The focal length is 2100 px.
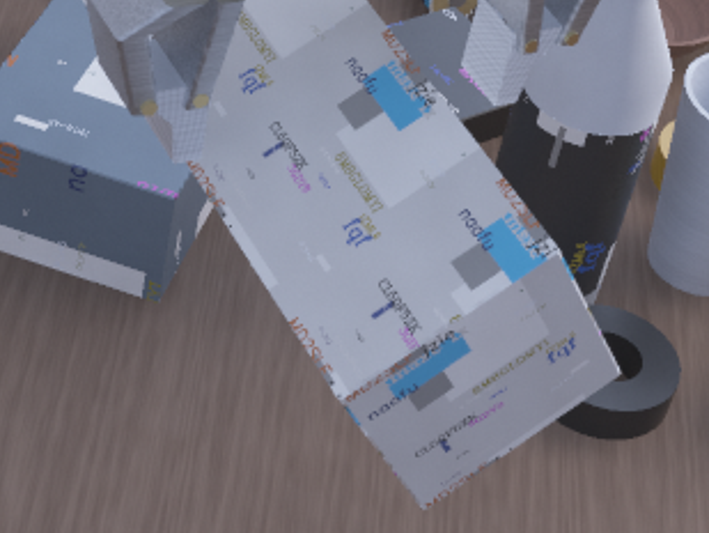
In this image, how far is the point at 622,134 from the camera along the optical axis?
35.86 inches

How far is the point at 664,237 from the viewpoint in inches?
39.87

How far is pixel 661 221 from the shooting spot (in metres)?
1.011

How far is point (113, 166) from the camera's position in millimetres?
919

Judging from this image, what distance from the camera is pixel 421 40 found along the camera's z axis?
1.098m

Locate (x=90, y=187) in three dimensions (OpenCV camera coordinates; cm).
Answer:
(-11.3, -3.4, 92.0)

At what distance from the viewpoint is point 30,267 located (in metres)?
0.955

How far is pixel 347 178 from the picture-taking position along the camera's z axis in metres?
0.587

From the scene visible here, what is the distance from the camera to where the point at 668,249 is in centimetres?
101.3

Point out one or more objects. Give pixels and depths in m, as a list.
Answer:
- bottle [595,113]: 0.901 m
